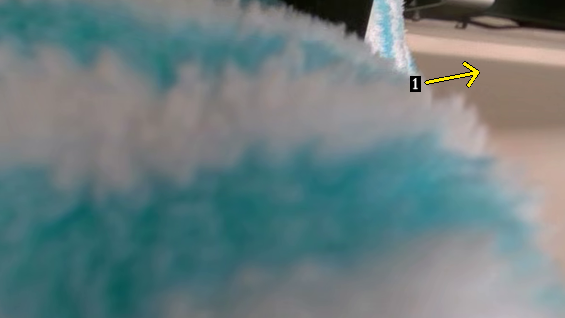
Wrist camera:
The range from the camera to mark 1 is 0.426m.
